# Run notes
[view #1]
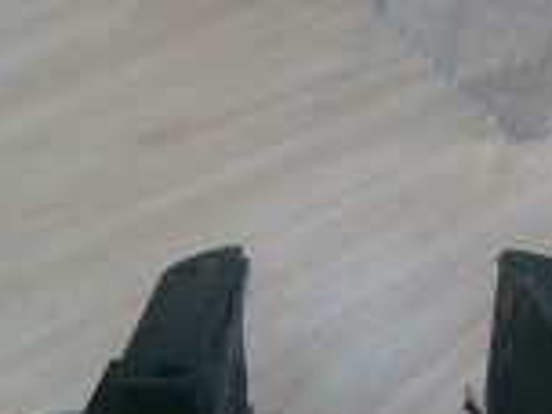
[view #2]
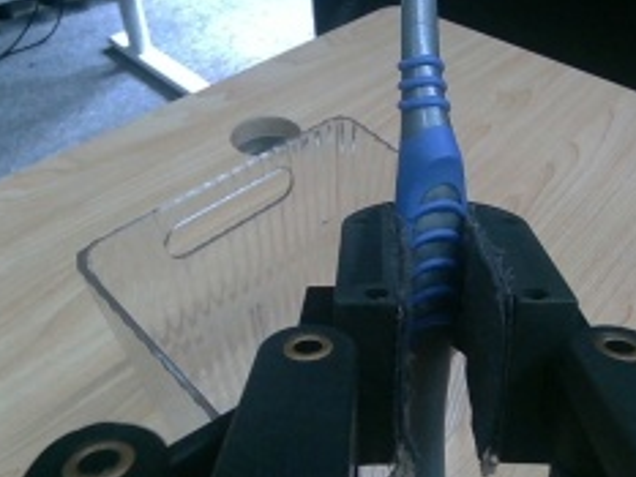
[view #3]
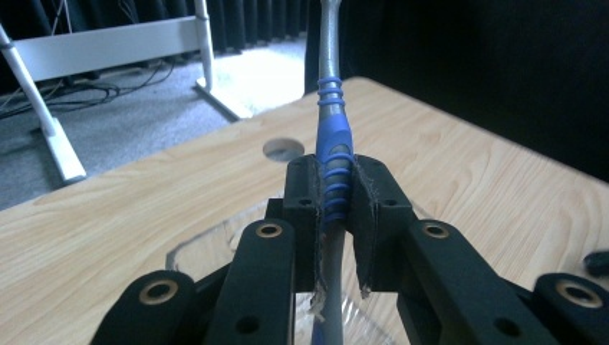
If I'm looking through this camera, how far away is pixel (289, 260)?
Depth: 63 millimetres.
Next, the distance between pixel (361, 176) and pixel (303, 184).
Roughly 18 millimetres.
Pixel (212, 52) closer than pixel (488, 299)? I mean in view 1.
no
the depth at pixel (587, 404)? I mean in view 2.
Maybe 64 millimetres.
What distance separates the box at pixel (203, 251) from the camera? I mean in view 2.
I'd estimate 210 millimetres.
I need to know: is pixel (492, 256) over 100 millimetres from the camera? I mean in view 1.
yes
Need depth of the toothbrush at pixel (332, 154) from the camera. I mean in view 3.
Looks like 105 millimetres.
